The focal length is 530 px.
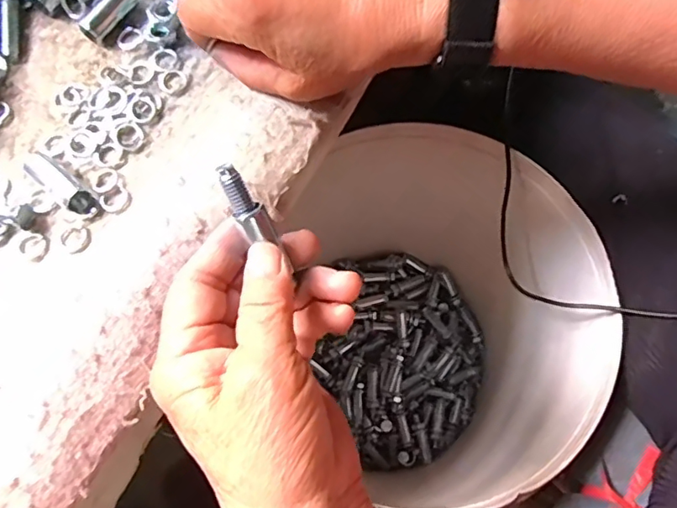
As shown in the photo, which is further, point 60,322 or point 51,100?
point 51,100

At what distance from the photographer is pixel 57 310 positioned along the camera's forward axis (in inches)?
9.45

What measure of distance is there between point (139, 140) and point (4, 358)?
0.12 metres

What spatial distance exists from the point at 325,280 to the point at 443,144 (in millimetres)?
293

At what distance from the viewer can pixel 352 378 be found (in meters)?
0.63

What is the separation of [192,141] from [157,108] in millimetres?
28

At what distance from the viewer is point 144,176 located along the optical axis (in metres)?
0.27

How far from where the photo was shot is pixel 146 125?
27.9 centimetres

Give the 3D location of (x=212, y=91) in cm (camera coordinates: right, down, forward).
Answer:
(-6.7, -8.6, 28.8)

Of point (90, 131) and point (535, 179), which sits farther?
point (535, 179)

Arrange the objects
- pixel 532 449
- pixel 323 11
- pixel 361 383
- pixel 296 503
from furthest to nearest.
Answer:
pixel 361 383
pixel 532 449
pixel 323 11
pixel 296 503

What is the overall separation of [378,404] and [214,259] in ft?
1.51

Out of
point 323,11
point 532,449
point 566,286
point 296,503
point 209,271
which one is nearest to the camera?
point 296,503

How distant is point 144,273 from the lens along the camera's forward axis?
0.796 feet

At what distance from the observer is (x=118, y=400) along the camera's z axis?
0.23 m

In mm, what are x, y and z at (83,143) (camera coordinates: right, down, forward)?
(-128, -55, 273)

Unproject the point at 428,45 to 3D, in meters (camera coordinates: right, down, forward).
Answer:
(0.041, -0.094, 0.243)

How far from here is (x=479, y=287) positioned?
66.4 centimetres

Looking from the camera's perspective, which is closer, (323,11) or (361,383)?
(323,11)

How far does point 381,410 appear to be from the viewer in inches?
24.82

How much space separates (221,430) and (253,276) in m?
0.06

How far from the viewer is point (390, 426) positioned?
0.62 metres

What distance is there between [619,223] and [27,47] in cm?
41.5
